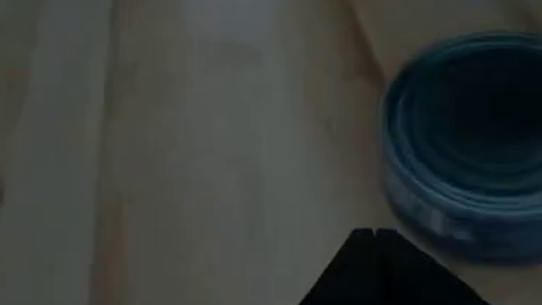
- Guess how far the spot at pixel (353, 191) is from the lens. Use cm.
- 19.8 cm
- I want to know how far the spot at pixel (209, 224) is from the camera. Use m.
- 0.206 m
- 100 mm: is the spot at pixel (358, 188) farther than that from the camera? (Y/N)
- Y
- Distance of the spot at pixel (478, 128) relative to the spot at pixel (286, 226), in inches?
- 3.2 in
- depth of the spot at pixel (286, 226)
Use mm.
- 197 mm
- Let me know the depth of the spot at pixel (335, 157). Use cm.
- 21.1 cm
